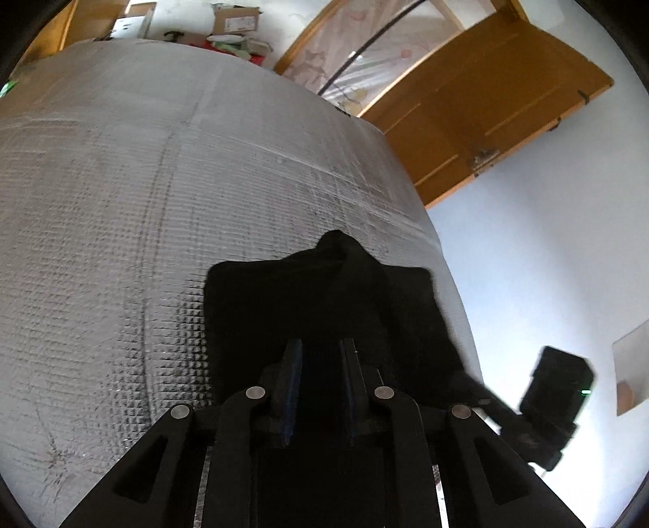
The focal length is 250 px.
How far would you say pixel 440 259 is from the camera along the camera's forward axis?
1.443 feet

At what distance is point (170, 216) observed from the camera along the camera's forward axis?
6.16 inches

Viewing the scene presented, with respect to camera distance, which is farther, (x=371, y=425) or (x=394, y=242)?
(x=394, y=242)

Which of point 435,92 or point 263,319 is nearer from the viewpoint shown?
point 263,319

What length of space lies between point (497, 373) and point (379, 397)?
1.34m

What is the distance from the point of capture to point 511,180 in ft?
3.18

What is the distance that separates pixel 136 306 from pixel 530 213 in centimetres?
143.1

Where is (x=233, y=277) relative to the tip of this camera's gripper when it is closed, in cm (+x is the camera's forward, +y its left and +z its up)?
(1.8, 5.6, 3.6)

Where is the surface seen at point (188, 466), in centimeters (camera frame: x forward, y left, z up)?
(5.0, 4.0, -5.5)

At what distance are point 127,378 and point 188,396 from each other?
0.127ft

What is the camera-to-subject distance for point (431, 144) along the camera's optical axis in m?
1.14

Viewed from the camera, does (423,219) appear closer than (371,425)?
No

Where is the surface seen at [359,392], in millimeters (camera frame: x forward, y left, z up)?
(81, -13, -40)

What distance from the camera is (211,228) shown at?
175mm

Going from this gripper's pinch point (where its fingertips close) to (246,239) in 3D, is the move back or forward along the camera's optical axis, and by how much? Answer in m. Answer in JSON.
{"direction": "forward", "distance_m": 0.061}

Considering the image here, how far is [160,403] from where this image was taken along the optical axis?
0.11 metres

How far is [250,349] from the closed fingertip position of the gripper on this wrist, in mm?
42

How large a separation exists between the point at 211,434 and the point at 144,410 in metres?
0.07

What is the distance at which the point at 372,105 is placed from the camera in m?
1.57

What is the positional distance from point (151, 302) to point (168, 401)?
61 millimetres

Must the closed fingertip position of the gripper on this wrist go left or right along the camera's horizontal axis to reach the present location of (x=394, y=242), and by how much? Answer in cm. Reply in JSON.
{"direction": "right", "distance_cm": 9.9}

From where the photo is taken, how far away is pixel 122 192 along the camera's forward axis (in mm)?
134

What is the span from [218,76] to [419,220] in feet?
1.45

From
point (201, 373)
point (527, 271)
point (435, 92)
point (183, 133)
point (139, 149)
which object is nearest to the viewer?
point (201, 373)

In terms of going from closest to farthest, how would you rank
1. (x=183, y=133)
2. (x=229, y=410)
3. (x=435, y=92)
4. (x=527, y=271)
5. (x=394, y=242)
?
(x=229, y=410) → (x=183, y=133) → (x=394, y=242) → (x=527, y=271) → (x=435, y=92)

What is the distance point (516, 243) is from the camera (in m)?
0.97

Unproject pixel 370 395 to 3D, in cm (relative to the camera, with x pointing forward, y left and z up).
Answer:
(7.9, -1.6, -4.0)
